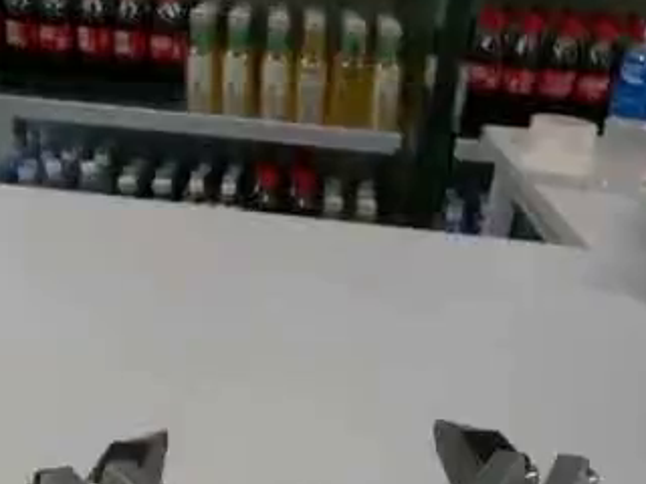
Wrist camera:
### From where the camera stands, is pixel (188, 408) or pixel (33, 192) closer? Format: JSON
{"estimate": "pixel (188, 408)"}

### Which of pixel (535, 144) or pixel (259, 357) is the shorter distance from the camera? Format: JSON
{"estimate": "pixel (259, 357)"}

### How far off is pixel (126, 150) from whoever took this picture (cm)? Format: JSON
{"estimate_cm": 152.6}

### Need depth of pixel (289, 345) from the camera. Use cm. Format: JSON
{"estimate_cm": 42.9}

